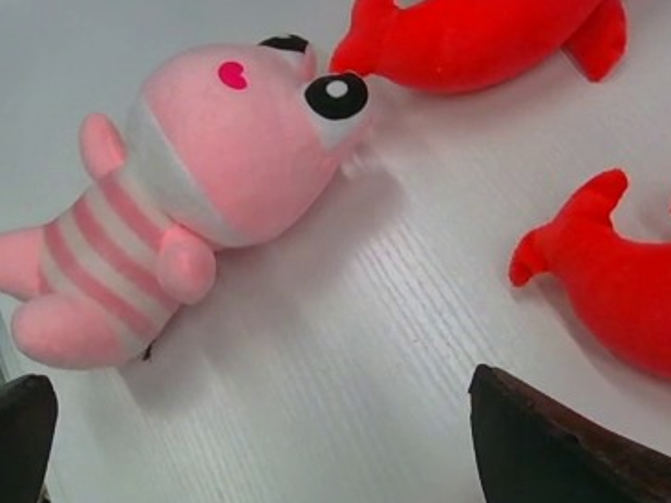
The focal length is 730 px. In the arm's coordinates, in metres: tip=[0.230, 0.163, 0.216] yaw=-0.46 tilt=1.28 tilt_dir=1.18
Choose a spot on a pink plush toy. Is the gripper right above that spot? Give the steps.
Pink plush toy: pixel (238, 138)
Spot straight below the gripper: (377, 498)
Gap right in the picture ~ -0.040 m
Gap up in the picture ~ 0.137 m
Picture right, in the arm's axes = (cos(yaw), sin(yaw)) = (cos(-0.46), sin(-0.46)) = (0.896, -0.444)
Picture up, in the arm's axes = (-sin(yaw), cos(yaw)) = (0.444, 0.896)
Move = gap right * picture right + gap up * picture up = -0.040 * (0.896, -0.444) + 0.137 * (0.444, 0.896) = (0.025, 0.141) m
New position = tip + move = (0.230, 0.163) + (0.025, 0.141) = (0.255, 0.304) m
Distance to move = sqrt(0.025**2 + 0.141**2) = 0.143 m
Lined up (within 0.02 m)? 0.143 >= 0.02, so no
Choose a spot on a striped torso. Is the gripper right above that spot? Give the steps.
Striped torso: pixel (101, 247)
Spot straight below the gripper: (377, 498)
Gap right in the picture ~ -0.111 m
Gap up in the picture ~ 0.106 m
Picture right, in the arm's axes = (cos(yaw), sin(yaw)) = (cos(-0.46), sin(-0.46)) = (0.896, -0.444)
Picture up, in the arm's axes = (-sin(yaw), cos(yaw)) = (0.444, 0.896)
Move = gap right * picture right + gap up * picture up = -0.111 * (0.896, -0.444) + 0.106 * (0.444, 0.896) = (-0.052, 0.144) m
New position = tip + move = (0.230, 0.163) + (-0.052, 0.144) = (0.178, 0.307) m
Distance to move = sqrt((-0.052)**2 + 0.144**2) = 0.153 m
Lined up (within 0.02 m)? 0.153 >= 0.02, so no
